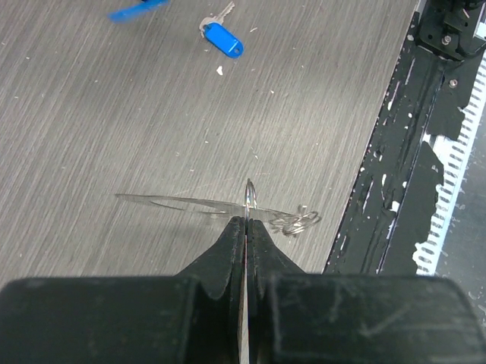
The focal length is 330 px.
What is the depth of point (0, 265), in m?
0.310
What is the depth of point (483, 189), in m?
0.401
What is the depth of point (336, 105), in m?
0.384
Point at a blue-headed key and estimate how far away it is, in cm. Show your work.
Position in the image: (217, 34)
Edge pixels: (205, 25), (241, 54)
Span in the image = √((241 - 205)² + (54 - 25)²) = 46 px
Physical span ≈ 5.1 cm
Depth = focal length · physical span / span in the image = 330 · 5.1 / 46 = 36.6 cm
